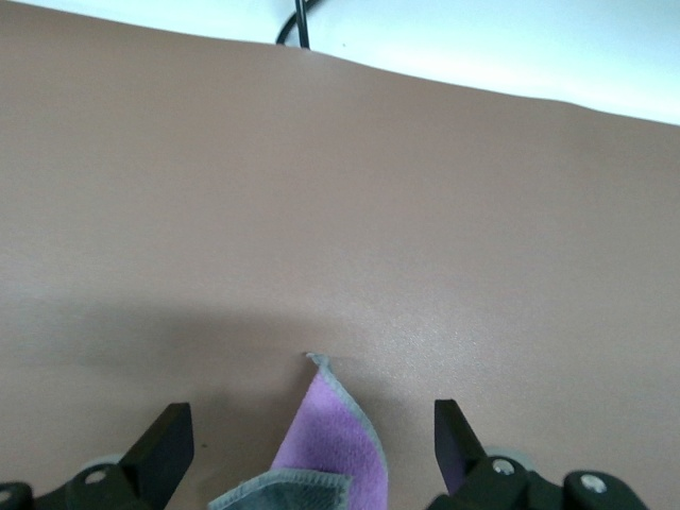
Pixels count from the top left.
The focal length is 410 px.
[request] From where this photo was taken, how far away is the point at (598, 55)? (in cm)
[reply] ~28.5 centimetres
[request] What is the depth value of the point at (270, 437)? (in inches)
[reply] ~8.8 inches
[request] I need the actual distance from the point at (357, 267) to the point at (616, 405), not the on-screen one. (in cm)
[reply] ~17.5 centimetres
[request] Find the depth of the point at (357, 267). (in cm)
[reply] ~24.7 centimetres
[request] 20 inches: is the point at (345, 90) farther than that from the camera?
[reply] No
